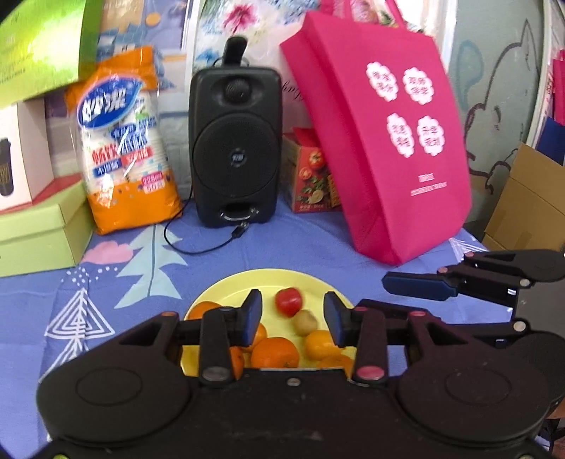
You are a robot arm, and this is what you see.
how far the surface at x=503, y=296 from the surface at x=173, y=83
Report lengths in centimeters. Return JSON. -> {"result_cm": 47.9}
Is the surface at x=343, y=277 more remote from the camera than the surface at x=503, y=296? Return JSON. -> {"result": true}
Depth comparison between the surface at x=479, y=115 and the surface at x=260, y=276: which is farther? Return JSON. -> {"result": "surface at x=479, y=115"}
Find the depth of the surface at x=173, y=83. Report lengths in centimeters. Return JSON. -> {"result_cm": 33.9}
Quick one: depth of the surface at x=337, y=229 (centimeters)? Return JSON. -> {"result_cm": 40.2}
how about the surface at x=126, y=197, is it farther than 14 cm from the camera
Return JSON. -> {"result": true}
